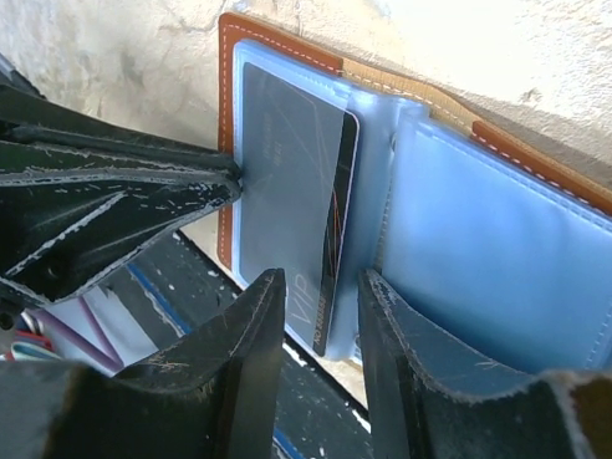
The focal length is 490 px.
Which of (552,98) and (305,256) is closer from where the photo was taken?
(552,98)

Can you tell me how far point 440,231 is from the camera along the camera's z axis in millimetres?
115

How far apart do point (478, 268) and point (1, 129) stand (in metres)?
0.14

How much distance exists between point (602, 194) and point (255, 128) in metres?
0.10

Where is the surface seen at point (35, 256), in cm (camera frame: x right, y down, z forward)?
(-9.0, 0.9, 16.4)

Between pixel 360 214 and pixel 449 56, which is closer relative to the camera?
pixel 449 56

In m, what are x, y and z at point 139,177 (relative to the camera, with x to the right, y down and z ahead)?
(-0.052, -0.016, 0.154)

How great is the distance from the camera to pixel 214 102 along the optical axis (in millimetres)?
187

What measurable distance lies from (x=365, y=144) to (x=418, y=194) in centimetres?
1.9

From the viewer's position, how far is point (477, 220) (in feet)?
0.35

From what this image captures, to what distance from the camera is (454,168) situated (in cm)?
10.7

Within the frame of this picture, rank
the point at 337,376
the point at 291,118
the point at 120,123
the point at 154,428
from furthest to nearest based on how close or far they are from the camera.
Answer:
the point at 120,123
the point at 337,376
the point at 291,118
the point at 154,428

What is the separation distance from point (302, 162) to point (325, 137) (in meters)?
0.01

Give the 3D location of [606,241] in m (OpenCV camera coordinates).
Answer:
(0.054, 0.002, 0.085)

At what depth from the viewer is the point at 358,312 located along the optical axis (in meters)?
0.15

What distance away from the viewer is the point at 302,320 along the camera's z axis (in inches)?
6.71

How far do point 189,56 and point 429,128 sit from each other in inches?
4.55

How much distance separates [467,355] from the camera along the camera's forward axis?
3.21 inches

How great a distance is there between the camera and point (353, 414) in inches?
7.34

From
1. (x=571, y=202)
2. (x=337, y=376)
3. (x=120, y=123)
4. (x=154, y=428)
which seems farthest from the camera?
(x=120, y=123)

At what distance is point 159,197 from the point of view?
0.16m

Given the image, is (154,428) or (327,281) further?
(327,281)
